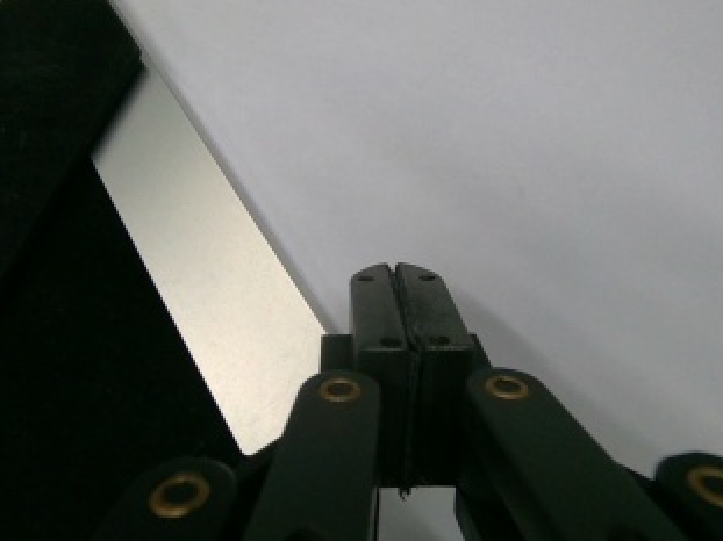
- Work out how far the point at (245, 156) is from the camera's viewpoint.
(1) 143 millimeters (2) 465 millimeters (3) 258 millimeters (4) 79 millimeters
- 1
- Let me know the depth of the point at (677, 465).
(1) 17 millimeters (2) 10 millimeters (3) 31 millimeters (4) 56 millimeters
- 4
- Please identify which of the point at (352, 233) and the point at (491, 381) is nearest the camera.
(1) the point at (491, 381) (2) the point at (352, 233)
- 1
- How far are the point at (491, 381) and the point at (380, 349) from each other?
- 16 millimeters.
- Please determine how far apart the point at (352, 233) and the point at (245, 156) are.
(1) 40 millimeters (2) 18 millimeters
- 1
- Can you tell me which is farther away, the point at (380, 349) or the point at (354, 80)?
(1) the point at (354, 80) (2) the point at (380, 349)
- 1
